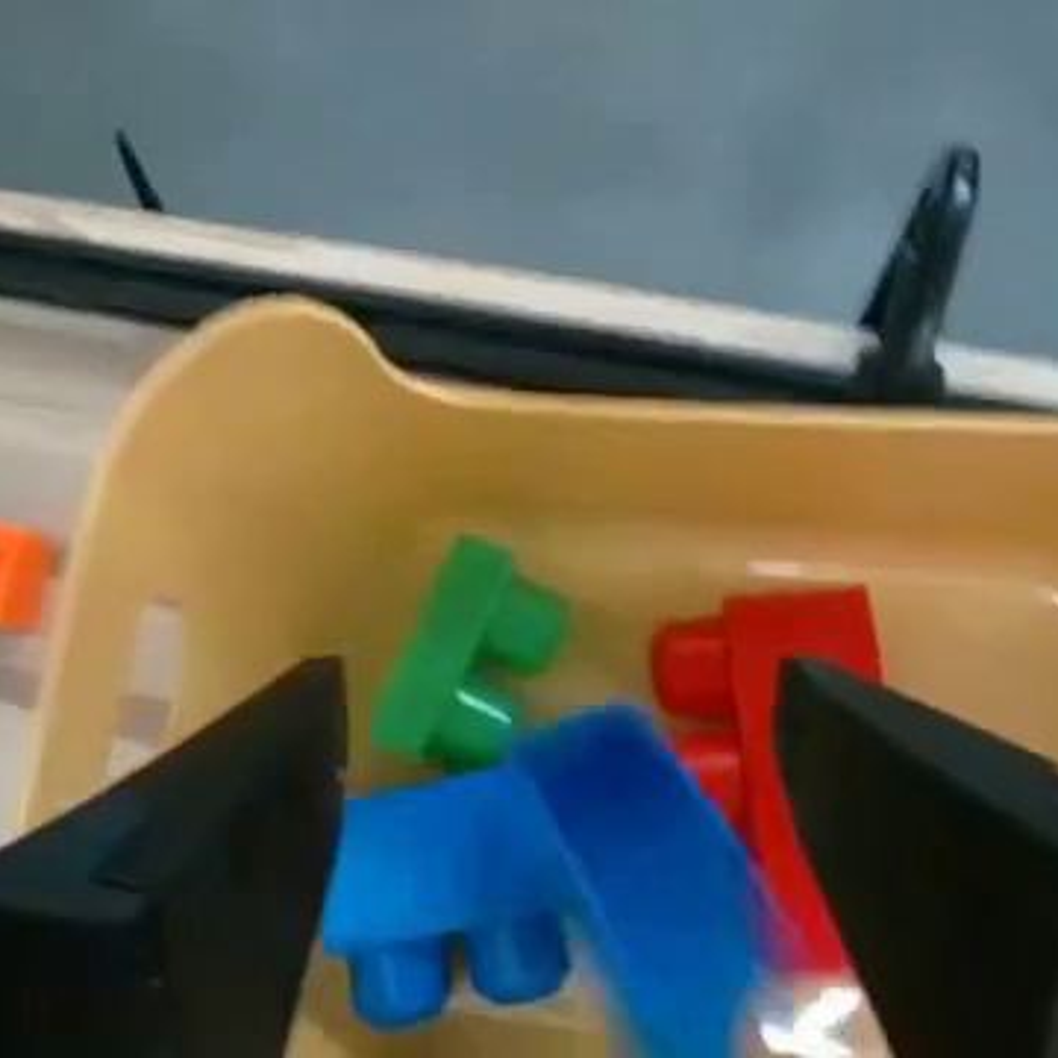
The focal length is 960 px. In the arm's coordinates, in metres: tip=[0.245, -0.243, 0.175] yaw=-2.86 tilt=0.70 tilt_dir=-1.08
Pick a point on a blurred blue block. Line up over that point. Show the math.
Blurred blue block: pixel (627, 868)
Where the gripper would land: (616, 772)
Offset right in the picture ≈ 0.001 m
Offset up in the picture ≈ -0.021 m
Picture right, in the arm's axes = (cos(yaw), sin(yaw)) = (cos(-2.86), sin(-2.86)) = (-0.961, -0.278)
Picture up, in the arm's axes = (-sin(yaw), cos(yaw)) = (0.278, -0.961)
Move = offset right * picture right + offset up * picture up = 0.001 * (-0.961, -0.278) + (-0.021) * (0.278, -0.961) = (-0.007, 0.020) m
New position = tip + move = (0.245, -0.243) + (-0.007, 0.020) = (0.238, -0.223) m
Length of the move = sqrt((-0.007)^2 + 0.020^2) = 0.021 m
Lined up to begin with (within 0.02 m)? 0.021 >= 0.02, so no
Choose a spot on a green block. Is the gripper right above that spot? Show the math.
Green block: pixel (471, 653)
Where the gripper would land: (616, 772)
Offset right in the picture ≈ -0.041 m
Offset up in the picture ≈ 0.037 m
Picture right, in the arm's axes = (cos(yaw), sin(yaw)) = (cos(-2.86), sin(-2.86)) = (-0.961, -0.278)
Picture up, in the arm's axes = (-sin(yaw), cos(yaw)) = (0.278, -0.961)
Move = offset right * picture right + offset up * picture up = -0.041 * (-0.961, -0.278) + 0.037 * (0.278, -0.961) = (0.050, -0.024) m
New position = tip + move = (0.245, -0.243) + (0.050, -0.024) = (0.295, -0.267) m
Length of the move = sqrt(0.050^2 + (-0.024)^2) = 0.055 m
Lined up (within 0.02 m)? 0.055 >= 0.02, so no
